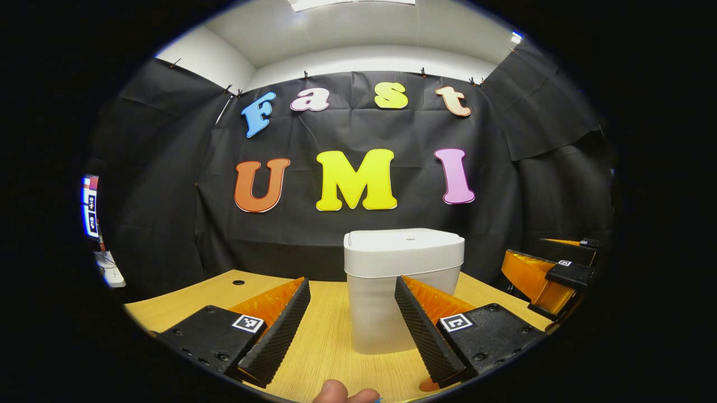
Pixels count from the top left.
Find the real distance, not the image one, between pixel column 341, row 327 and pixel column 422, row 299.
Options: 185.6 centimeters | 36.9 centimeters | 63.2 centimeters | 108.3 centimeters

36.9 centimeters

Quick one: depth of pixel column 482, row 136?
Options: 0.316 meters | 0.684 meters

0.684 meters

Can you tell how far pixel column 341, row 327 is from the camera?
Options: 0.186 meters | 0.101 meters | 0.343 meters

0.343 meters

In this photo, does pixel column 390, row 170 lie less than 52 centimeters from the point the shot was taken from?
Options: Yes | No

No

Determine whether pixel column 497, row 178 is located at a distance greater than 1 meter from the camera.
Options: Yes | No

No

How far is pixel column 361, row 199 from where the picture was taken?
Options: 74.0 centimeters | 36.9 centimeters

74.0 centimeters

